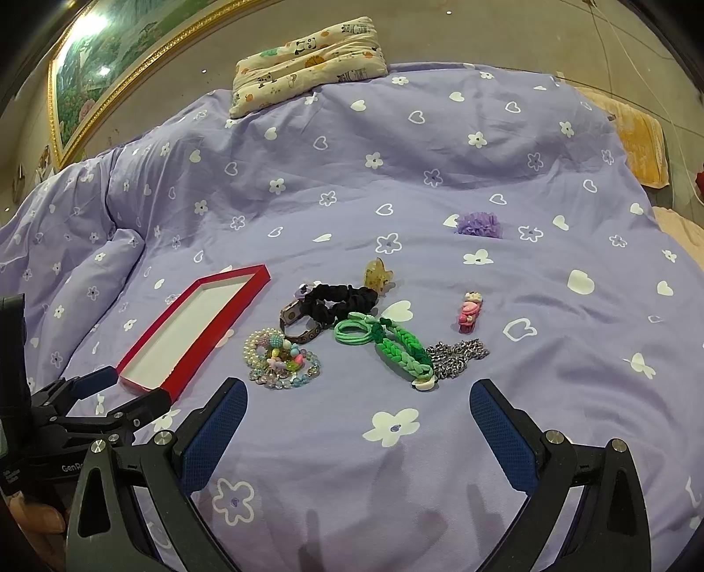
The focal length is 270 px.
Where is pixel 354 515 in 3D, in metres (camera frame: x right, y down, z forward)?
(-0.002, 0.137, 0.134)

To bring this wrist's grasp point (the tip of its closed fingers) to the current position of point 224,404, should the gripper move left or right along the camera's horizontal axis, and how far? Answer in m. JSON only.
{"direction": "left", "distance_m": 0.051}

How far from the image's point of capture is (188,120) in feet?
1.86

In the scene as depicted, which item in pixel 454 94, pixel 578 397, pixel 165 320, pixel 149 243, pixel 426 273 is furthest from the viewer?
pixel 149 243

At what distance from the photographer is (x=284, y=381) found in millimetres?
258

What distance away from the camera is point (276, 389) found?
0.25 metres

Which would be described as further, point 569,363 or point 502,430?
point 569,363

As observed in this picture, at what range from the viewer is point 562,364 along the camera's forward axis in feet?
0.57

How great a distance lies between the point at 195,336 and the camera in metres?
0.38

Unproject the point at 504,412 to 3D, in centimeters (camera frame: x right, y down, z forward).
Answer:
(5.1, 3.8, 7.8)

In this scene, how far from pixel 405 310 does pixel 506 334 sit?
117 millimetres

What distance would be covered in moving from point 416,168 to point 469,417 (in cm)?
53.5

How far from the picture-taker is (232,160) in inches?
23.10

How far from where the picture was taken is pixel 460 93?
484mm

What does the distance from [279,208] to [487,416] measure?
647mm

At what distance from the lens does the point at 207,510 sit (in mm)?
140

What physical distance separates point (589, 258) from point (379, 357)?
0.33 meters

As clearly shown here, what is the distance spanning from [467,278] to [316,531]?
30.8 cm

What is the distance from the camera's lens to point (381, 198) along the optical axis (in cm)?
55.9

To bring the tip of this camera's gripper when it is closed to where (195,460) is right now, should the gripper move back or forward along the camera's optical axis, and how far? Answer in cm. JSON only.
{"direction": "back", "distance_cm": 6.8}

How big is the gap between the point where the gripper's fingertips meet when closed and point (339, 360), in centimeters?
14.5

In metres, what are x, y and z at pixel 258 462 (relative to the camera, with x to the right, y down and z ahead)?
(-0.078, 0.125, 0.175)

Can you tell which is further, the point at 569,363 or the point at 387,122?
the point at 387,122

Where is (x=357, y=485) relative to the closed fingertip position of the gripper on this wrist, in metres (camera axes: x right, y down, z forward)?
(-0.001, 0.084, 0.020)

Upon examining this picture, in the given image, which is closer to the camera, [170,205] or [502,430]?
[502,430]

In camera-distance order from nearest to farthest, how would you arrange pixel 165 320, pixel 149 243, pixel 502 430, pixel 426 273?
pixel 502 430 → pixel 426 273 → pixel 165 320 → pixel 149 243

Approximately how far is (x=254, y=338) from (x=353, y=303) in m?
0.13
